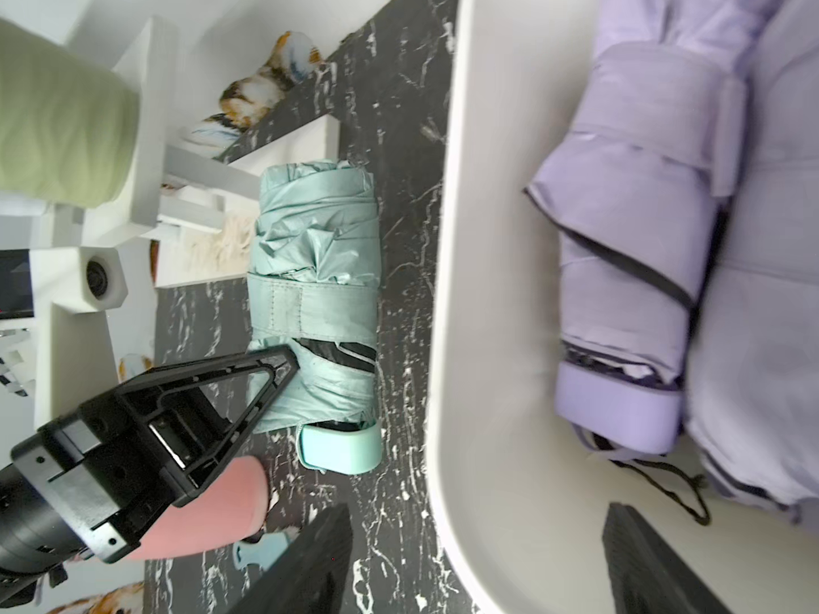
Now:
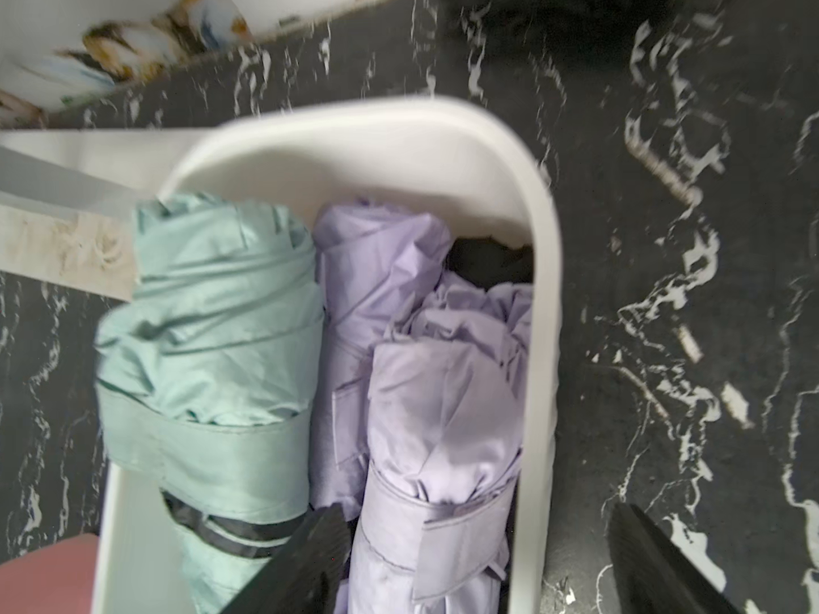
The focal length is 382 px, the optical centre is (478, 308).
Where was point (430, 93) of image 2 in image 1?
[448, 35]
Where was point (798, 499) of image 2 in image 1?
hidden
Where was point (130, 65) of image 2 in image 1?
[249, 115]
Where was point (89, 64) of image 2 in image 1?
[224, 123]
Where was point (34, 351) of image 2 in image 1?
[205, 336]
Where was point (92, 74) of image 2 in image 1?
[226, 131]
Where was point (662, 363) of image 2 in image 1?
hidden
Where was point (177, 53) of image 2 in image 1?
[277, 94]
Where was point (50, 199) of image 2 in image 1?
[207, 180]
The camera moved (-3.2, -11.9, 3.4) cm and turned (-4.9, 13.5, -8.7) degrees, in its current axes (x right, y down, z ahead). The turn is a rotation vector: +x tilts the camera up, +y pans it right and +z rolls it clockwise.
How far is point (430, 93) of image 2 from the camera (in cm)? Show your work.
Same point in image 1: (448, 35)
Lens distortion: small, but non-square pixels can throw off triangulation
Depth ≈ 27.6 cm
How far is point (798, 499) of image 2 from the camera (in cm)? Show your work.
Same point in image 1: hidden, so can't triangulate
Depth ≈ 18.6 cm
